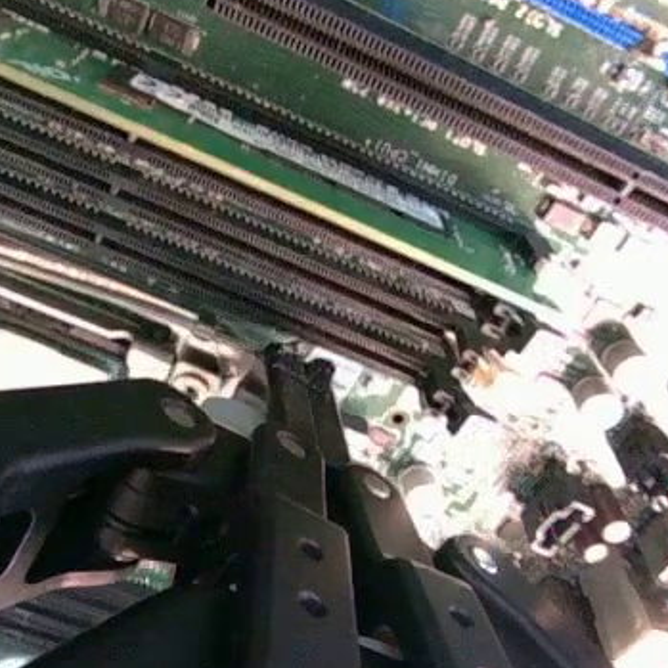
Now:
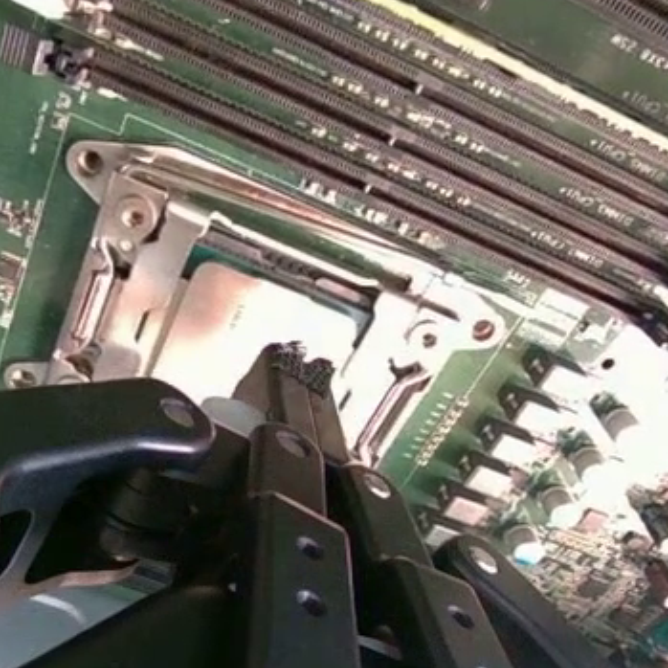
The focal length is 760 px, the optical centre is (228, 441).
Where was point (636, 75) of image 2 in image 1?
[374, 122]
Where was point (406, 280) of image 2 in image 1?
[163, 332]
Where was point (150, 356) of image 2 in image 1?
out of view
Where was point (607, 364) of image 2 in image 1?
[397, 419]
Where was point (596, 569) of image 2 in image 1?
hidden
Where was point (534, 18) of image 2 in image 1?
[252, 61]
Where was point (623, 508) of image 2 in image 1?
hidden
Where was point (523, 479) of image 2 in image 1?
hidden
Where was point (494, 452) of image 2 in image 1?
hidden
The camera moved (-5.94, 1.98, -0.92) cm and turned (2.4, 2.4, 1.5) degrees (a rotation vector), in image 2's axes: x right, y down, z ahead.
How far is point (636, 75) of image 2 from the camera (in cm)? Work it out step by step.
Same point in image 1: (374, 122)
Lens distortion: small
With the camera's turn undone = (374, 122) rotated by (-2.4, -2.4, -1.5) degrees = (331, 158)
Parallax in x = 331 − 636 = -305 px
Pixels from centre = 331 − 228 = 103 px
Depth = (focal length × move right − pixels from centre × move ahead) ÷ parallax = (760 × (-5.94) − 103 × (-0.92)) ÷ (-305) = (-4514.4 − (-94.76)) ÷ (-305) = -4419.64 ÷ (-305) = 14.5 cm
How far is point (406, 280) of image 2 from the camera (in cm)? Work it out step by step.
Same point in image 1: (163, 332)
Lens distortion: small
With the camera's turn undone = (163, 332) rotated by (-2.4, -2.4, -1.5) degrees = (129, 366)
Parallax in x = 129 − 406 = -277 px
Pixels from centre = 129 − 228 = -99 px
Depth = (focal length × move right − pixels from centre × move ahead) ÷ parallax = (760 × (-5.94) − (-99) × (-0.92)) ÷ (-277) = (-4514.4 − 91.08) ÷ (-277) = -4605.48 ÷ (-277) = 16.6 cm
